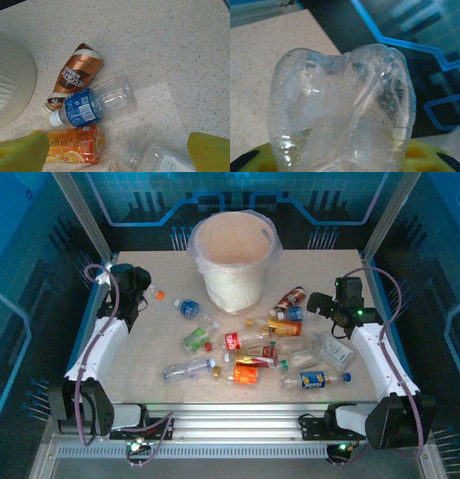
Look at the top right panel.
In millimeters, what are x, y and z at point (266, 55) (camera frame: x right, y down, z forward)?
(-180, -71, 321)

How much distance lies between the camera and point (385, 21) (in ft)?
1.24

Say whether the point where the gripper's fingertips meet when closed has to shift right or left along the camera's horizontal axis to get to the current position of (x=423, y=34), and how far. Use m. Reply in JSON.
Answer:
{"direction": "right", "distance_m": 0.200}

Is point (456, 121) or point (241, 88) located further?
point (456, 121)

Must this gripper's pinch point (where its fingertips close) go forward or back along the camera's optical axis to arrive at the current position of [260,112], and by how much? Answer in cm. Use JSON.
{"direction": "forward", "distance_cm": 18.2}

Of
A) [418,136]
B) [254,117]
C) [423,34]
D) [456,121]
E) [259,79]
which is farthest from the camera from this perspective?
[418,136]

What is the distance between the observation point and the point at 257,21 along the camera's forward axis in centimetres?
33.3

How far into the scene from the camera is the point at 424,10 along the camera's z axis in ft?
1.08

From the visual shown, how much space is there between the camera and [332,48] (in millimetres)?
478

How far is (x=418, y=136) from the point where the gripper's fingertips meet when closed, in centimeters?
57.1

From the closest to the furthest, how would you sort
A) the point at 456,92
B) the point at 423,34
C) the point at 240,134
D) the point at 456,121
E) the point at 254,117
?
the point at 240,134 < the point at 254,117 < the point at 423,34 < the point at 456,92 < the point at 456,121

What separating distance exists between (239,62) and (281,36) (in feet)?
0.41

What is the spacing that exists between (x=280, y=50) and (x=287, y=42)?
36 mm

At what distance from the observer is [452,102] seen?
1.372ft

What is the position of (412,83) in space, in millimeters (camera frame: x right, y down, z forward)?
(215, -7, 442)

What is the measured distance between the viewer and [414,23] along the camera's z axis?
35.1 cm

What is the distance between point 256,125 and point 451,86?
495mm

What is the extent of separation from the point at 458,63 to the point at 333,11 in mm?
377

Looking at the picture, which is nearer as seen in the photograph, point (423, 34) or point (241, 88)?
point (241, 88)

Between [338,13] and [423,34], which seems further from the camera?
[338,13]

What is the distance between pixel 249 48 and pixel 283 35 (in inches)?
3.75

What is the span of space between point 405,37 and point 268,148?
1.331ft

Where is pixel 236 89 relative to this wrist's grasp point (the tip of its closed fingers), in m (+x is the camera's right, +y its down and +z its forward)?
(-0.206, -0.027, 0.168)

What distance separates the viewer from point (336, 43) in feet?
1.60

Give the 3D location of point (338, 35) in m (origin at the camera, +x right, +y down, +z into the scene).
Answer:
(-0.022, -0.168, 0.466)

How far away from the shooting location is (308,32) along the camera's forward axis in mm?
430

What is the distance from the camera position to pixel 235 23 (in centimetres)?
30.0
